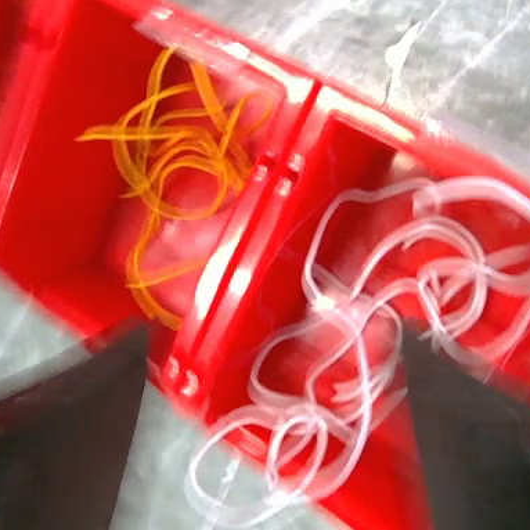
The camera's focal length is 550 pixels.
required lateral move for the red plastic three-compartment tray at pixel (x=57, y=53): left
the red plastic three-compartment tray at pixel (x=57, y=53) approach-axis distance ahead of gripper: 0.126m
